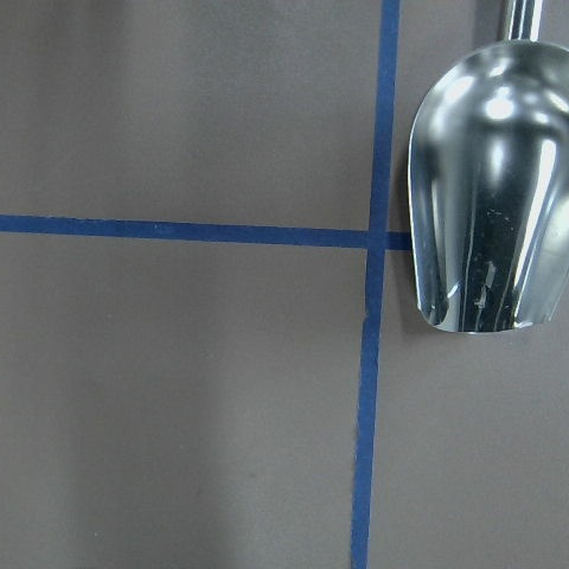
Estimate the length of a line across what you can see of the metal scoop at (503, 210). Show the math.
Real size ≈ 14.5 cm
Endpoints: (503, 40), (503, 330)
Size in the image = 330 − 40 = 290 px
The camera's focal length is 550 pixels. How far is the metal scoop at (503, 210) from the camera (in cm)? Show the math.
Depth = focal length × real size / size in the image = 550 × 14.5 / 290 = 27.5 cm
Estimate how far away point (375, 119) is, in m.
0.309
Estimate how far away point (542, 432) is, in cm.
30.6
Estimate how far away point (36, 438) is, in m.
0.321
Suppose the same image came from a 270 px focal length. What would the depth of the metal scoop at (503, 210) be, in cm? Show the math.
Depth = focal length × real size / size in the image = 270 × 14.5 / 290 = 13.5 cm
